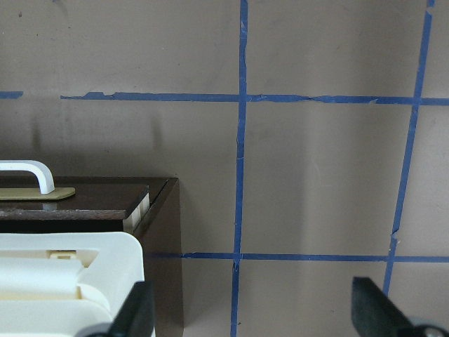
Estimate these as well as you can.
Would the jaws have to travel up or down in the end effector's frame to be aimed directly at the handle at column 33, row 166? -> up
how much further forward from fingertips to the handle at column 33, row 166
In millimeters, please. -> 188 mm
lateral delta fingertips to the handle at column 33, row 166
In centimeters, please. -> 21.6 cm to the left
